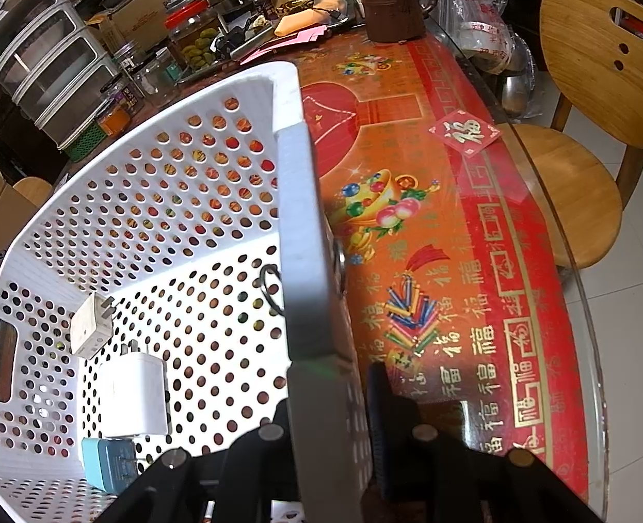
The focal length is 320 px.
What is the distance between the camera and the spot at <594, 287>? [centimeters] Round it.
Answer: 75 cm
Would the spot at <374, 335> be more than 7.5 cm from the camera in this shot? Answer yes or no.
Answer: yes
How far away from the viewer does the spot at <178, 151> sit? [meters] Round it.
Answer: 0.17 m
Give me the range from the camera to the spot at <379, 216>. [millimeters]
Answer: 224 mm
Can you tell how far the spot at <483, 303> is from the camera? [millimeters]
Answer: 170 mm
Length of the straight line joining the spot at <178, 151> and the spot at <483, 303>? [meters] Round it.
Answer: 0.20 m
